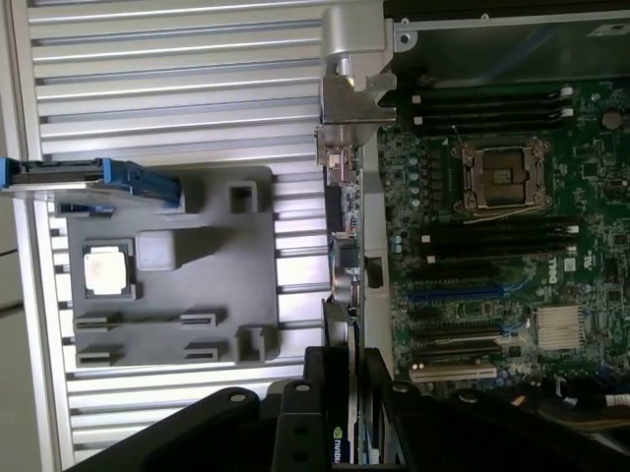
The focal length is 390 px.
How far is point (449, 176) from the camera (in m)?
0.389
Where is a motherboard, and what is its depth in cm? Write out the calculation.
Pixel: (506, 179)
Opposite edges: (502, 86), (516, 383)
Size in pixels = √((516 − 502)² + (383 − 86)²) = 297 px
Physical size ≈ 30.4 cm
Depth = focal length × physical size ÷ size in pixels = 390 × 30.4 ÷ 297 = 39.9 cm
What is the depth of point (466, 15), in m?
0.239
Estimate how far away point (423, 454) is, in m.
0.081
